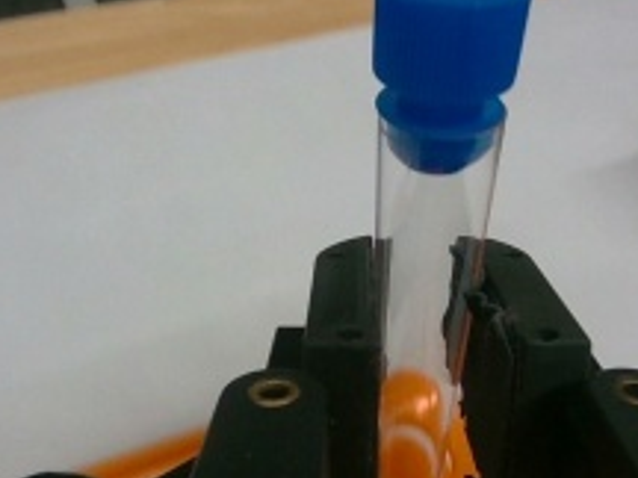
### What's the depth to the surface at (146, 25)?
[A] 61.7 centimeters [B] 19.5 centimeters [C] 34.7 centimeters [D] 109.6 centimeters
C

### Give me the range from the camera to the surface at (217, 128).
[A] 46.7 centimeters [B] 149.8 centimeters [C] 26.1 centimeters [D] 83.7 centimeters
C

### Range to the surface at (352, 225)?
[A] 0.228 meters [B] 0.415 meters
A

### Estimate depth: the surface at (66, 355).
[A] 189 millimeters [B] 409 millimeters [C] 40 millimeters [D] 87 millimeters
A

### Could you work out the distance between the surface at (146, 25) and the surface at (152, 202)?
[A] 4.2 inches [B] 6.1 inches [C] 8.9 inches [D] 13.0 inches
B

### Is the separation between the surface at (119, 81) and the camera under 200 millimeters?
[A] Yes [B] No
B

